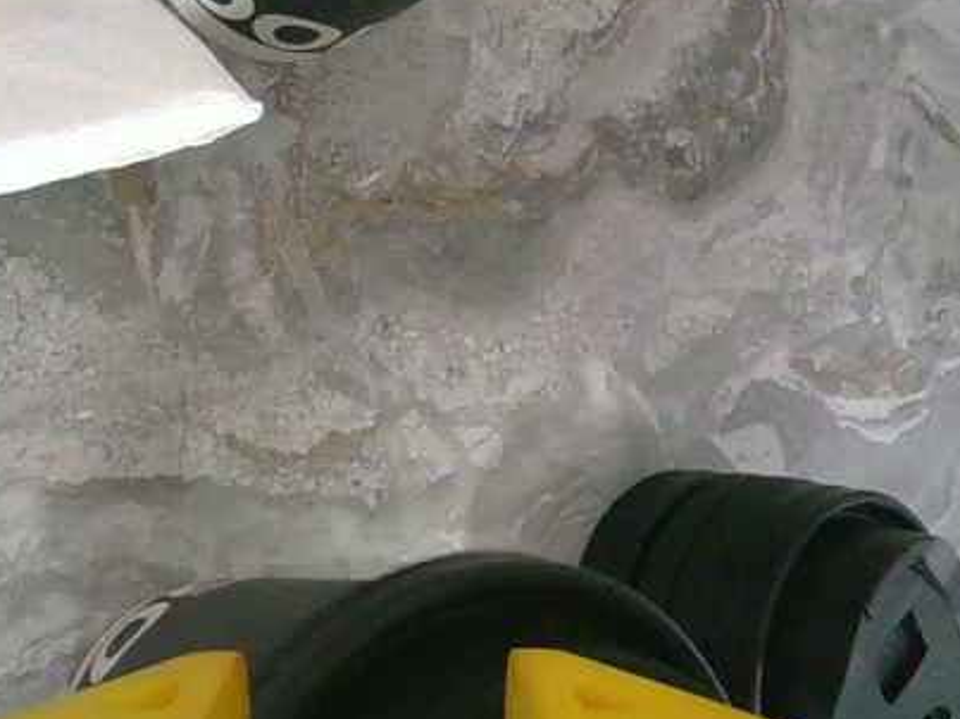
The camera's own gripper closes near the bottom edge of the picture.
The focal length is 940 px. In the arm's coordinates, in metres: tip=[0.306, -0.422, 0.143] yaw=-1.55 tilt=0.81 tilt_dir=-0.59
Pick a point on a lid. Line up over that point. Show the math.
Lid: pixel (413, 698)
Where the gripper would land: (335, 693)
Gap right in the image ≈ 0.009 m
Gap up in the image ≈ -0.001 m
Image right, in the arm's axes = (cos(yaw), sin(yaw)) = (cos(-1.55), sin(-1.55)) = (0.021, -1.000)
Image up, in the arm's axes = (-sin(yaw), cos(yaw)) = (1.000, 0.021)
Move = gap right × image right + gap up × image up = 0.009 × (0.021, -1.000) + (-0.001) × (1.000, 0.021) = (-0.001, -0.009) m
Target = tip + move = (0.306, -0.422) + (-0.001, -0.009) = (0.305, -0.431) m
Length of the move = √((-0.001)² + (-0.009)²) = 0.009 m
Lined up to begin with (within 0.02 m)? 0.009 < 0.02, so yes
